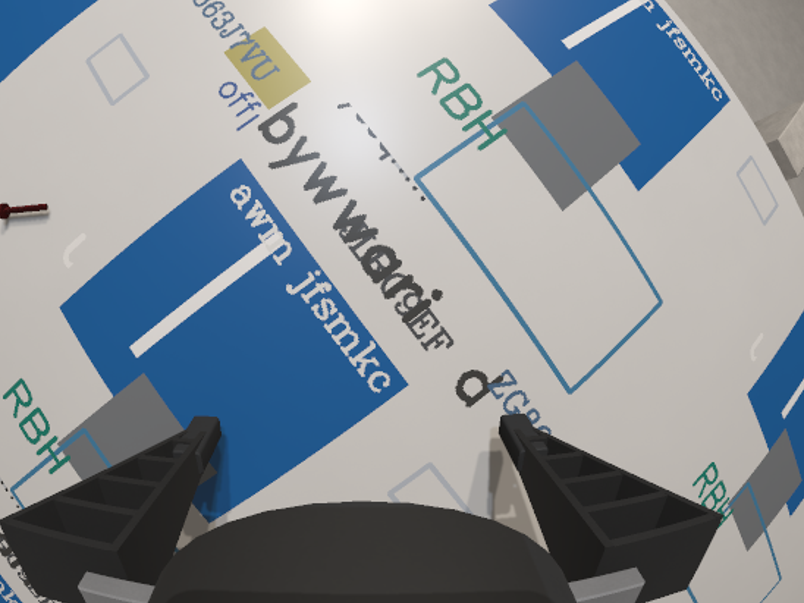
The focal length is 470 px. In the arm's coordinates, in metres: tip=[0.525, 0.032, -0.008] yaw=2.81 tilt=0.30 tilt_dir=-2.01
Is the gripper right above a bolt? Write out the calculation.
Bolt: at (22, 209)
Going straight down, the gripper lands at: (358, 422)
Error right in the picture ≈ -0.144 m
Error up in the picture ≈ 0.083 m
Picture right, in the arm's axes = (cos(yaw), sin(yaw)) = (cos(2.81), sin(2.81)) = (-0.946, 0.326)
Picture up, in the arm's axes = (-sin(yaw), cos(yaw)) = (-0.326, -0.946)
Move = error right * picture right + error up * picture up = -0.144 * (-0.946, 0.326) + 0.083 * (-0.326, -0.946) = (0.109, -0.125) m
Goal = tip + move = (0.525, 0.032) + (0.109, -0.125) = (0.634, -0.093) m
Distance to move = sqrt(0.109^2 + (-0.125)^2) = 0.166 m
Lined up (within 0.02 m)? 0.166 >= 0.02, so no
